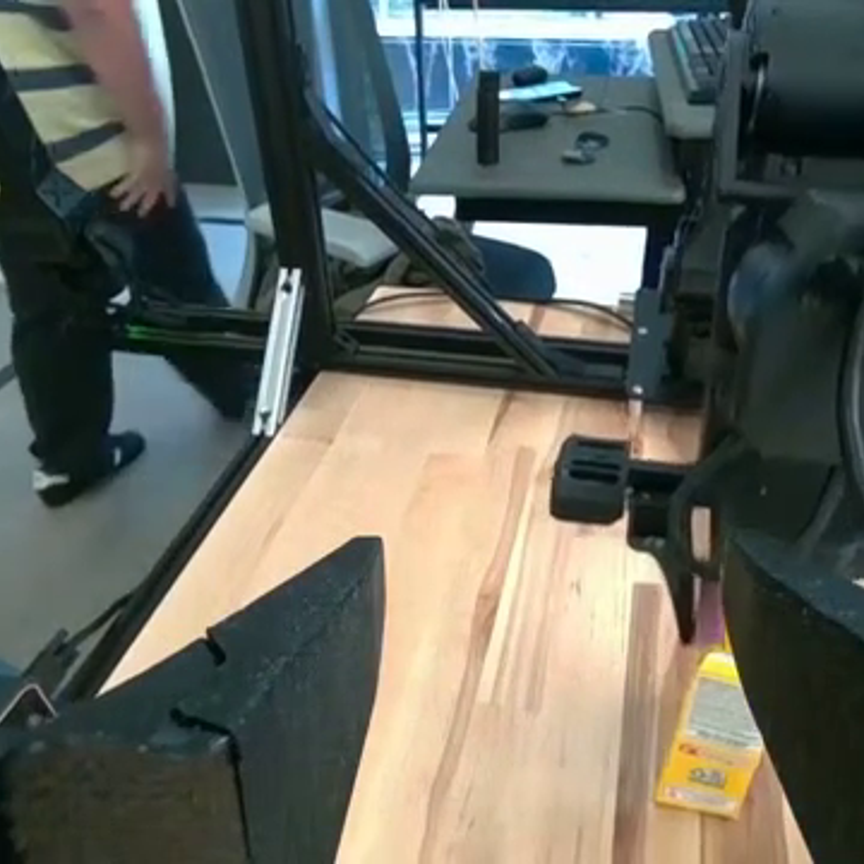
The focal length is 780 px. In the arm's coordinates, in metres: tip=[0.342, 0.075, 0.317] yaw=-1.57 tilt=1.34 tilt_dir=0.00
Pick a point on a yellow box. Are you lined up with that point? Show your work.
Yellow box: pixel (711, 759)
Spot straight below the gripper: below the picture
Offset right in the picture ≈ 0.095 m
Offset up in the picture ≈ 0.145 m
Picture right, in the arm's axes = (cos(yaw), sin(yaw)) = (cos(-1.57), sin(-1.57)) = (0.001, -1.000)
Picture up, in the arm's axes = (-sin(yaw), cos(yaw)) = (1.000, 0.001)
Move = offset right * picture right + offset up * picture up = 0.095 * (0.001, -1.000) + 0.145 * (1.000, 0.001) = (0.145, -0.095) m
Goal = tip + move = (0.342, 0.075) + (0.145, -0.095) = (0.487, -0.020) m
Distance to move = sqrt(0.145^2 + (-0.095)^2) = 0.173 m
Lined up (within 0.02 m)? 0.173 >= 0.02, so no
